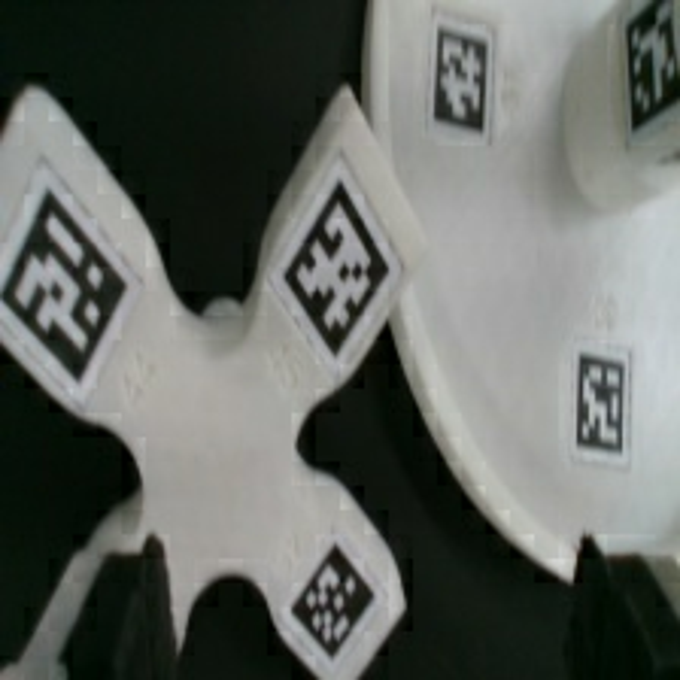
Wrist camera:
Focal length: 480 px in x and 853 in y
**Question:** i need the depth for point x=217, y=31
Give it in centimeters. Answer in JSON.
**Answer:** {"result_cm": 17.3}

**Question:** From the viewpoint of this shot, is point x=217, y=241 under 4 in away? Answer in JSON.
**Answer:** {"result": false}

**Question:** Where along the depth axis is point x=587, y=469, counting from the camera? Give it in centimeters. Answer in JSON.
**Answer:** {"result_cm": 18.8}

